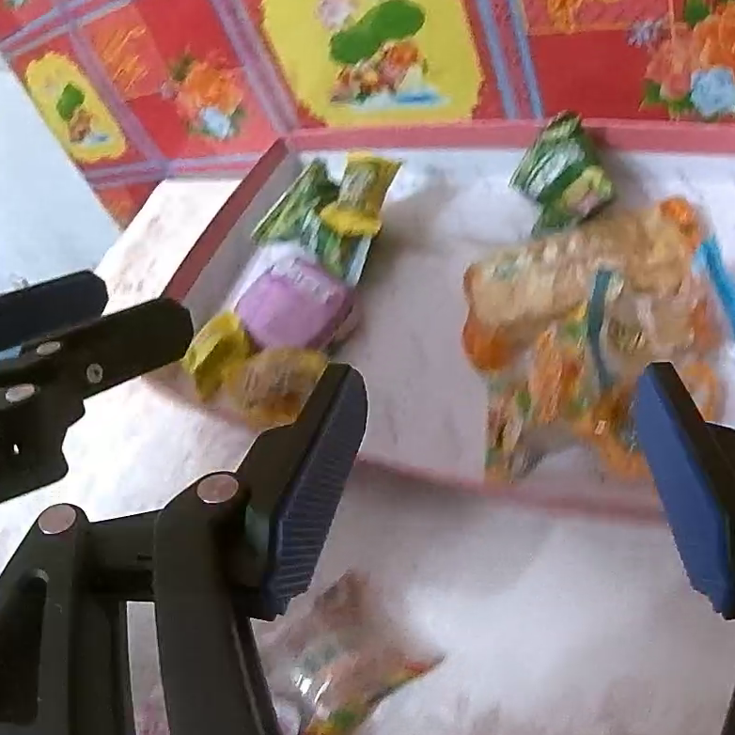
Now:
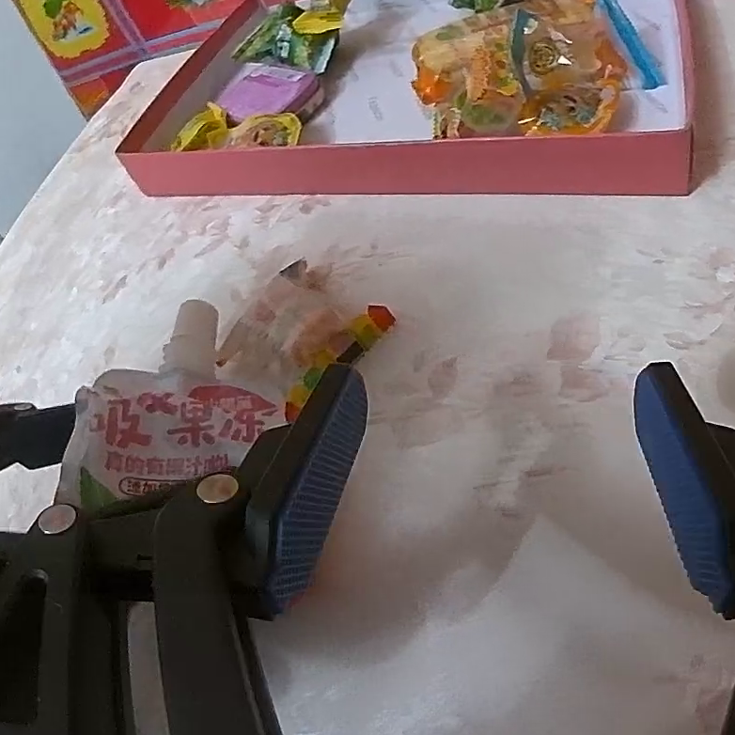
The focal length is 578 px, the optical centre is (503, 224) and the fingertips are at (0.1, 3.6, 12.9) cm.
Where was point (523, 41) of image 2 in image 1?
[602, 309]
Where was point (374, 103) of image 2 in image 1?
[418, 341]
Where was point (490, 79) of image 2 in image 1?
[561, 396]
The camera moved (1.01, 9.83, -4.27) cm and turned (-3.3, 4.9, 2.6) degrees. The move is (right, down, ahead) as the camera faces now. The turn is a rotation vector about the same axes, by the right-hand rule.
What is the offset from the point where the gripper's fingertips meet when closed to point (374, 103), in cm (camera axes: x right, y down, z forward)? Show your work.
In image 1: (418, 341)
Lens distortion: small
Corrected for the turn = (418, 341) rotated by (3.3, -4.9, -2.6) degrees = (373, 313)
Disparity in y = 313 - 103 = 210 px
Pixels from centre = 313 - 224 = 89 px
Depth = (focal length * move down - pixels from centre * move ahead) / disparity = (578 * 9.83 - 89 * (-4.27)) / 210 = (5681.74 - (-380.03)) / 210 = 6061.77 / 210 = 28.9 cm
Right of the camera ~ -6.7 cm
Down from the camera ~ -6.2 cm
Offset = (right, down, depth) - fingertips = (-6.7, -6.2, 28.9) - (0.1, 3.6, 12.9) = (-6.8, -9.8, 16.0) cm
Is that point where the fingertips would close? no
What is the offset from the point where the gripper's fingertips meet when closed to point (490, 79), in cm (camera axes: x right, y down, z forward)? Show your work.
In image 1: (561, 396)
Lens distortion: small
Corrected for the turn = (561, 396) rotated by (3.3, -4.9, -2.6) degrees = (518, 358)
Disparity in y = 358 - 79 = 279 px
Pixels from centre = 358 - 224 = 134 px
Depth = (focal length * move down - pixels from centre * move ahead) / disparity = (578 * 9.83 - 134 * (-4.27)) / 279 = (5681.74 - (-572.18)) / 279 = 6253.92 / 279 = 22.4 cm
Right of the camera = (x - centre x) * depth / focal length = (490 - 503) * 22.4 / 578 = -0.5 cm
Down from the camera = (y - centre y) * depth / focal length = (79 - 224) * 22.4 / 578 = -5.6 cm
Offset = (right, down, depth) - fingertips = (-0.5, -5.6, 22.4) - (0.1, 3.6, 12.9) = (-0.6, -9.2, 9.5) cm
Is that point where the fingertips would close? no
